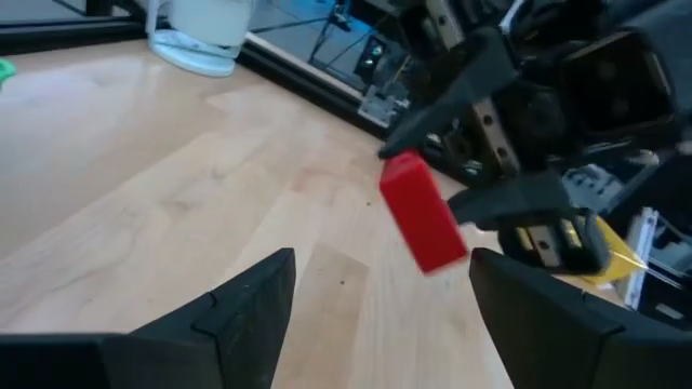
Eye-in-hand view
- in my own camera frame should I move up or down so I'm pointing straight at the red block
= up
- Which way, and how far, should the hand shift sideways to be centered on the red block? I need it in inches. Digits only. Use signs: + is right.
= +0.4
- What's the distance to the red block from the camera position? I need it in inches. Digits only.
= 4.1
